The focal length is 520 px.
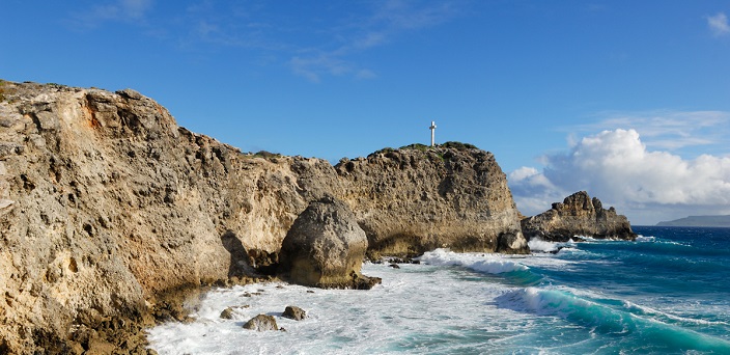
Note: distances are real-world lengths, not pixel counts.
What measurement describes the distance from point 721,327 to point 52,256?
19.3 meters

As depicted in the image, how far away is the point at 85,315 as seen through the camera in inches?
508

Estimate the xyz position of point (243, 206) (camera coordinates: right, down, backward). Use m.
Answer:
(-5.88, 1.38, -25.11)

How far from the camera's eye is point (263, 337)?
14312mm

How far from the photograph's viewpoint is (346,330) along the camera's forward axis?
1548 centimetres

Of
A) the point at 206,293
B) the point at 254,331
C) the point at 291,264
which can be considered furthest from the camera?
the point at 291,264

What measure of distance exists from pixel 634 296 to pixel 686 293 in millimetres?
3124

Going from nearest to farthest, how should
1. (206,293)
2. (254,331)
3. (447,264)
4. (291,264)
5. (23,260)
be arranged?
(23,260), (254,331), (206,293), (291,264), (447,264)

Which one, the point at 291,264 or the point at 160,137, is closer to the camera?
the point at 160,137

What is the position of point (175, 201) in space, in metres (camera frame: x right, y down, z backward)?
(-6.83, 0.88, -18.78)

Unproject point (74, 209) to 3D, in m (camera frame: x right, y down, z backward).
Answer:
(-7.82, 0.85, -13.99)

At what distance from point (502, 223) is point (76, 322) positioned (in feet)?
121

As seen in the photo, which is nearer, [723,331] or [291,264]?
[723,331]

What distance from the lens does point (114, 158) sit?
17078mm

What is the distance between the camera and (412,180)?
4056 cm

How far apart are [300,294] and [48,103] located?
1080 centimetres

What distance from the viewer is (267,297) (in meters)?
19.2

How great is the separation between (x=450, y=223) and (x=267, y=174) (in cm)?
1772

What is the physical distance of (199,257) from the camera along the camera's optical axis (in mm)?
19156

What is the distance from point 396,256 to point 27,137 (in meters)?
26.7

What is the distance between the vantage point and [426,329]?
52.0ft

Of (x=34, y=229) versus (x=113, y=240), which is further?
(x=113, y=240)

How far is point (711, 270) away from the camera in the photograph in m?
34.9
